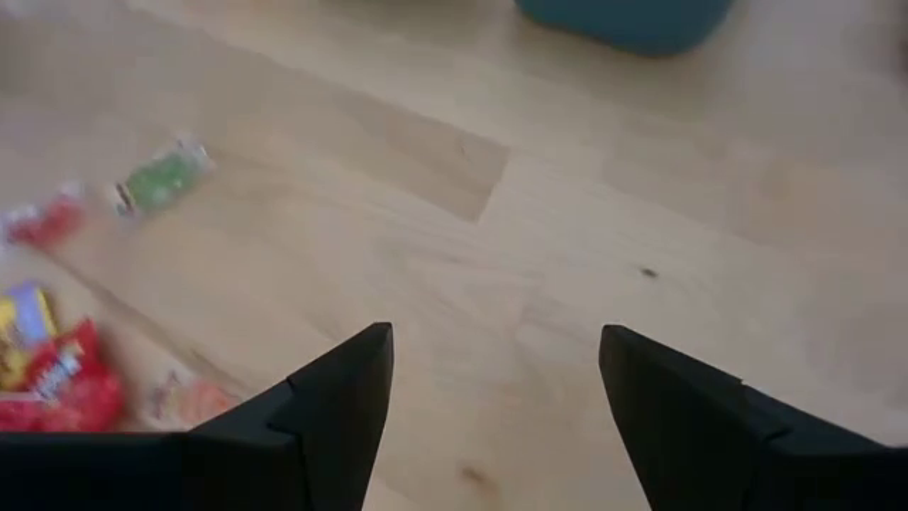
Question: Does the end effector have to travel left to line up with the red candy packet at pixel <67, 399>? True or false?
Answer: True

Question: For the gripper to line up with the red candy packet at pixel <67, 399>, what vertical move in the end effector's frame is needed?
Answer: 113 millimeters down

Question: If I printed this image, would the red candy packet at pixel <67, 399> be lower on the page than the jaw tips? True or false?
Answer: True

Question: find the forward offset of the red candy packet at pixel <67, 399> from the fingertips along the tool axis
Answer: ~122 millimeters

